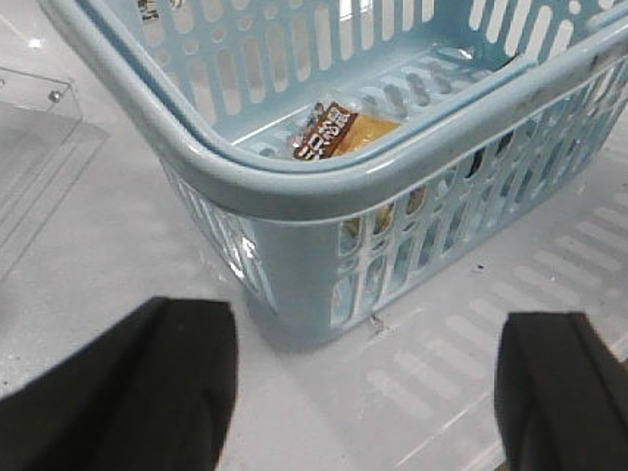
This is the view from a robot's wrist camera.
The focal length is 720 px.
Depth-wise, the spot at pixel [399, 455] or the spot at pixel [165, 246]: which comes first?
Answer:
The spot at pixel [399, 455].
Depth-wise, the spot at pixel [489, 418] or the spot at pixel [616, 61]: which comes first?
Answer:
The spot at pixel [616, 61].
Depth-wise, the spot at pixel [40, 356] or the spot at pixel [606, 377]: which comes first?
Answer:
The spot at pixel [606, 377].
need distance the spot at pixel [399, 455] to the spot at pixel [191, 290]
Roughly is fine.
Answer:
About 15cm.
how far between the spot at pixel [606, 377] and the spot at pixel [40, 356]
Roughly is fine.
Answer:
About 38cm.
